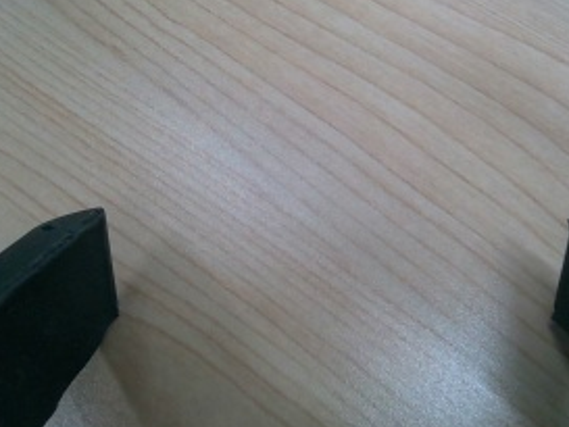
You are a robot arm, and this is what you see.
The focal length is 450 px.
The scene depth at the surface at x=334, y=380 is nine centimetres.
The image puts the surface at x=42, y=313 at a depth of seven centimetres.
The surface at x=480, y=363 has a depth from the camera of nine centimetres.
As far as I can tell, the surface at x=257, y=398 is nine centimetres from the camera.
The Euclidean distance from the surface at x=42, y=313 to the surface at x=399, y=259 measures seven centimetres.
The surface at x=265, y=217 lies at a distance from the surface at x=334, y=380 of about four centimetres.
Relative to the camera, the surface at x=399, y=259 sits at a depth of ten centimetres.
